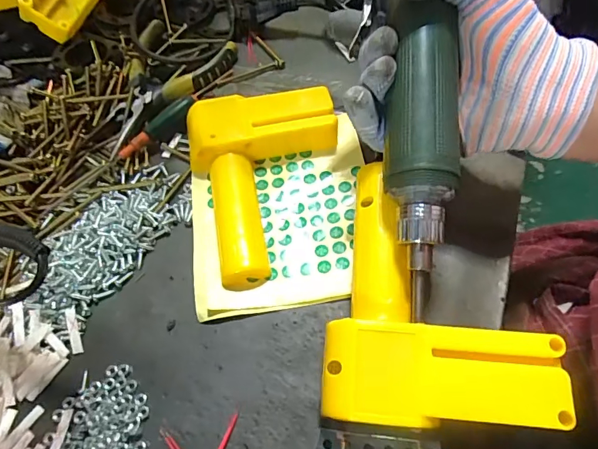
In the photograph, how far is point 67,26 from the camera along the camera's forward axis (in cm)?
37.8

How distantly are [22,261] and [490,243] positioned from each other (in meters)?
0.323

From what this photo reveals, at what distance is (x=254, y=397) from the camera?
25.4 cm

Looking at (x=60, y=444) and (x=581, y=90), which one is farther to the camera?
(x=60, y=444)

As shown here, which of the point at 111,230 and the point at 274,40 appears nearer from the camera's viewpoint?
the point at 111,230

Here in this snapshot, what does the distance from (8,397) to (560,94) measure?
0.358 metres

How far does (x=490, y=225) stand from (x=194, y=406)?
0.225 meters

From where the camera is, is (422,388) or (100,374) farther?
(100,374)

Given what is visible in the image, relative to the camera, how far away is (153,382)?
26.2 cm

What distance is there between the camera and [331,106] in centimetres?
32.8

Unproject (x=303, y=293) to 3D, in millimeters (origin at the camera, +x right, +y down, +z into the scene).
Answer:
(3, 45, 276)

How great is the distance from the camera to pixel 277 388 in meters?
0.256

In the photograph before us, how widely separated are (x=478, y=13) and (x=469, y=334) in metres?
0.165

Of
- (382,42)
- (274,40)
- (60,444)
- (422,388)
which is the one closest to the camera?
(422,388)

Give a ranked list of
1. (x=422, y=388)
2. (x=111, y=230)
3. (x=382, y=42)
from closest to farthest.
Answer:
(x=422, y=388) → (x=382, y=42) → (x=111, y=230)

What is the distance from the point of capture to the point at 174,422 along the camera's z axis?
0.249m

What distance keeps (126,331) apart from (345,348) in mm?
150

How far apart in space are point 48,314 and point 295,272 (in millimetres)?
164

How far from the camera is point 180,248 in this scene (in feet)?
0.995

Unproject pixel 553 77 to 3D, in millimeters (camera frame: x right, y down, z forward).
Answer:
(131, -76, 221)

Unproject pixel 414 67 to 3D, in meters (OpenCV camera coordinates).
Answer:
(0.062, -0.084, 0.228)

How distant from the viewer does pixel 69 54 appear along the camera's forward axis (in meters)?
0.382

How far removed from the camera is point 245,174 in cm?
31.7
